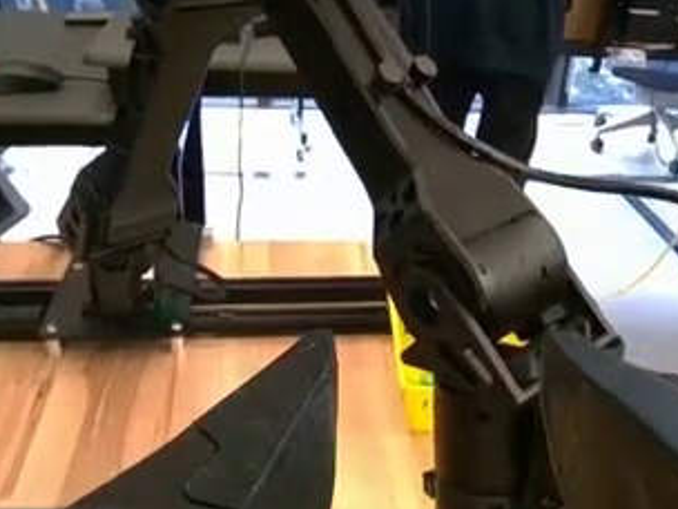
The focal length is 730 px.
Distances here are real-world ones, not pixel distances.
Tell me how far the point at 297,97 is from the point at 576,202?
2281 mm

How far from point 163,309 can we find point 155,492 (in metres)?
0.62

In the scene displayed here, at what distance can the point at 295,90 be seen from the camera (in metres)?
1.01

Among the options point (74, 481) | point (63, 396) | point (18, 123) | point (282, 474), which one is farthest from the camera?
point (18, 123)

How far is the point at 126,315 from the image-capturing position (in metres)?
0.67

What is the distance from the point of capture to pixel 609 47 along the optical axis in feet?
6.89

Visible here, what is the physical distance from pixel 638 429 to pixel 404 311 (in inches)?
10.08

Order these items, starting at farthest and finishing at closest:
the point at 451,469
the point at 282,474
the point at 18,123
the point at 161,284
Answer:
the point at 18,123
the point at 161,284
the point at 451,469
the point at 282,474

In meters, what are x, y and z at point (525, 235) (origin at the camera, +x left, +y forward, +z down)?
(-0.086, 0.327, -0.009)

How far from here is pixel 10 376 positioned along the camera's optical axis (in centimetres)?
62.5

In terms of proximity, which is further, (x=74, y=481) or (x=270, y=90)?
(x=270, y=90)

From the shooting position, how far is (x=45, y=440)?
0.56m

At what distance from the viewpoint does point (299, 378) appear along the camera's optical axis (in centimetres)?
8.6

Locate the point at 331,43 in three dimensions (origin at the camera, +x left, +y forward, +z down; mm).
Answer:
(3, 342, -100)

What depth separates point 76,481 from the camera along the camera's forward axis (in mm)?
529

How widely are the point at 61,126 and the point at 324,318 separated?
0.53 metres

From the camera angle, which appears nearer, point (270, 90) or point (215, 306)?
point (215, 306)

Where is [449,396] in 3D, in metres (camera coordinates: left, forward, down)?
(-0.050, 0.324, 0.064)

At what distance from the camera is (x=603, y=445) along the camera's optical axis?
0.08m

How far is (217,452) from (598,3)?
230.8 cm

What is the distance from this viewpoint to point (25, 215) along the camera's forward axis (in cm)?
164.2

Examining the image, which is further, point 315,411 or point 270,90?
point 270,90

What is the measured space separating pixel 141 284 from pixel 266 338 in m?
0.12
